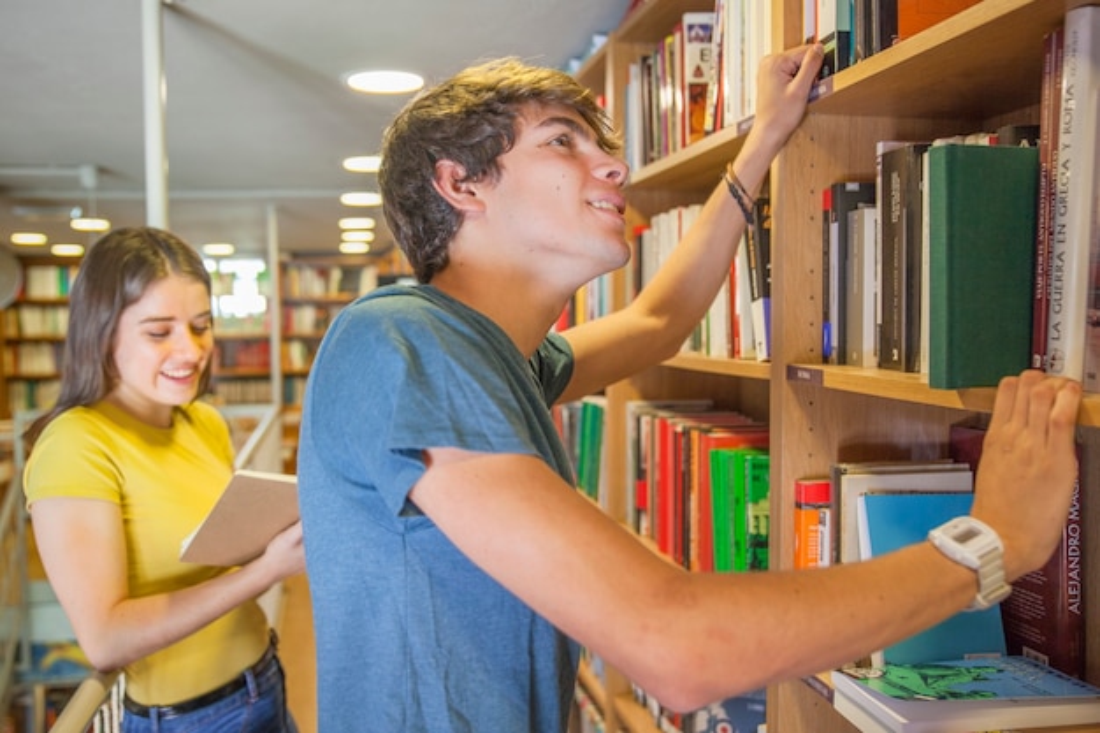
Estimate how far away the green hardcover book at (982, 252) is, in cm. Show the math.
Opposite edges: (981, 145), (981, 386)
True size ≈ 23.8 cm
Size in the image = 386 − 145 = 241 px
Focal length ≈ 850 px
Depth = focal length × true size ÷ size in the image = 850 × 23.8 ÷ 241 = 83.9 cm
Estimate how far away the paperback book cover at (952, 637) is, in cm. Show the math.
Opposite edges: (931, 493), (931, 662)
True size ≈ 21.5 cm
Size in the image = 662 − 493 = 169 px
Depth = focal length × true size ÷ size in the image = 850 × 21.5 ÷ 169 = 108.1 cm
